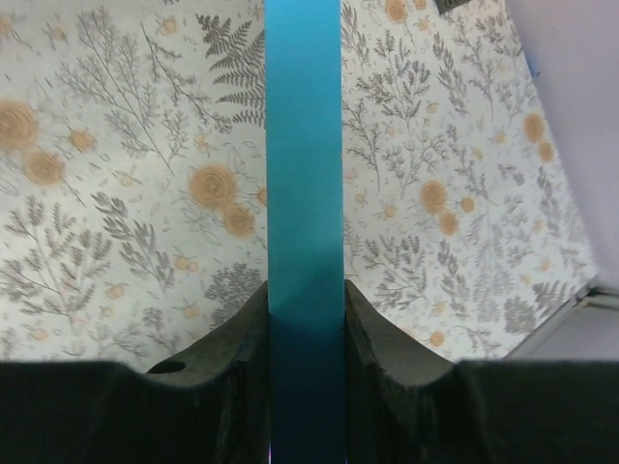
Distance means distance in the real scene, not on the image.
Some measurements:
direct distance the spot at (537, 158)–the spot at (565, 167) ... 6 centimetres.
the spot at (148, 202) distance from lens ... 38 centimetres.
distant one of the spot at (565, 167), the spot at (206, 347) ... The spot at (565, 167).
the spot at (562, 215) → the spot at (148, 202) length ... 56 centimetres.
front-most of the spot at (260, 171), the spot at (562, 215) ... The spot at (260, 171).
